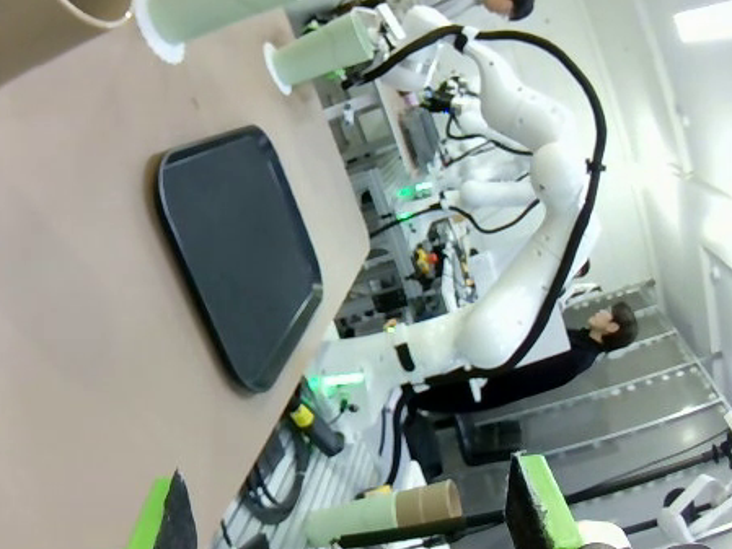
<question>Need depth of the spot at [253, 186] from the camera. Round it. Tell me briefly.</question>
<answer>Around 0.7 m.</answer>
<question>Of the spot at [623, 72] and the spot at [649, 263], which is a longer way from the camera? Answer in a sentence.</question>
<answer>It's the spot at [649, 263].</answer>
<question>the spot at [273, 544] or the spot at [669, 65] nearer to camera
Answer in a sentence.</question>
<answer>The spot at [273, 544] is closest.</answer>
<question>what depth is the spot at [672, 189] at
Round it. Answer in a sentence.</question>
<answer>The camera is 4.2 m from the spot at [672, 189].</answer>
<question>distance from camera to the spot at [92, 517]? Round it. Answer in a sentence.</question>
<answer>It's roughly 0.3 m from the lens.</answer>
